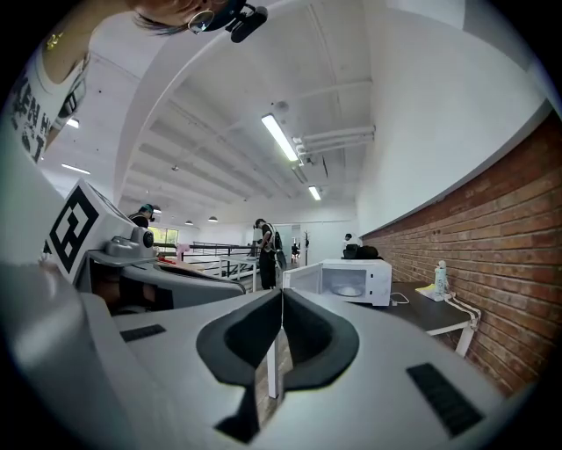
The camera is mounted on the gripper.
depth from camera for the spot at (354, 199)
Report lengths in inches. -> 205.2 inches.
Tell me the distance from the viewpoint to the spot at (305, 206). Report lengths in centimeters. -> 581.4 centimeters.
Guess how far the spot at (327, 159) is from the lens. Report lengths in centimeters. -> 307.3 centimeters.
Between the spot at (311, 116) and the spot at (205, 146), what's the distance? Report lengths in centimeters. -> 273.5 centimeters.
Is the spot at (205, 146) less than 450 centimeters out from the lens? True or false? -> True.
